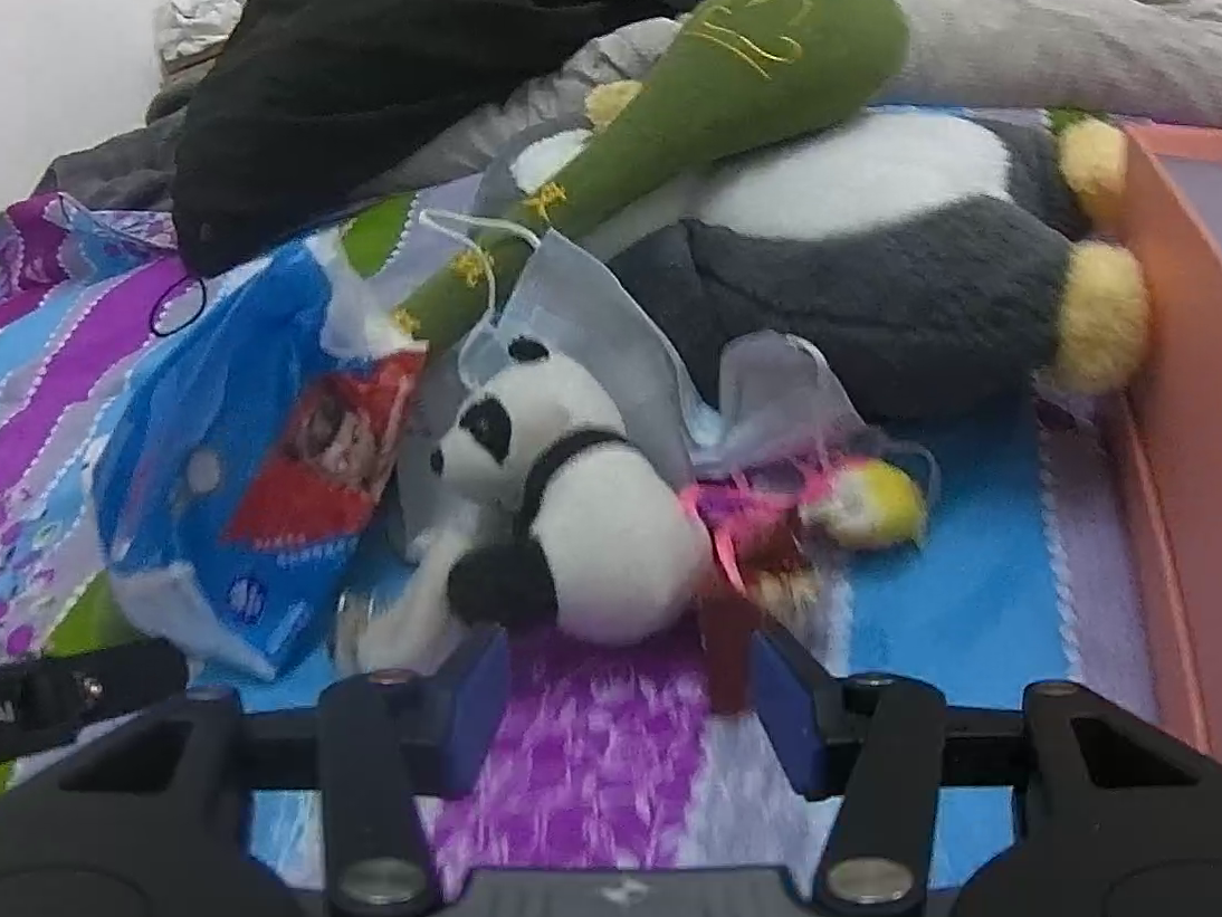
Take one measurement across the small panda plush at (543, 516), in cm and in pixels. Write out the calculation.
Physical size ≈ 7.5 cm
Edge pixels: (445, 588), (637, 449)
Apparent size = √((637 - 445)² + (588 - 449)²) = 237 px
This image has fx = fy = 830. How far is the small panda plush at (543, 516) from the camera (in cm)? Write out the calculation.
Distance = focal length · physical size / apparent size = 830 · 7.5 / 237 = 26.3 cm
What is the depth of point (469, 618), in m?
0.252
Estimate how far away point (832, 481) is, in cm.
28.6
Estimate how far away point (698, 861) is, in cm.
20.7
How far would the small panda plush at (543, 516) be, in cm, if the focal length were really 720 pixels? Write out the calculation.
Distance = focal length · physical size / apparent size = 720 · 7.5 / 237 = 22.8 cm
